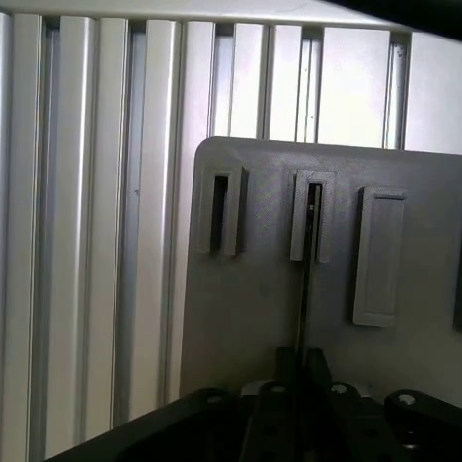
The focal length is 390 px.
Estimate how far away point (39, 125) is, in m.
0.180
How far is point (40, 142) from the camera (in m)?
0.181
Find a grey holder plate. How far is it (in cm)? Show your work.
Location: (440, 300)
Edges: (382, 395), (401, 152)
Apparent size = sqrt((401 - 382)**2 + (395 - 152)**2) = 244 px
Real size ~ 10.7 cm
Depth = focal length * real size / apparent size = 390 * 10.7 / 244 = 17.1 cm
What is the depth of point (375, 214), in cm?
16.0
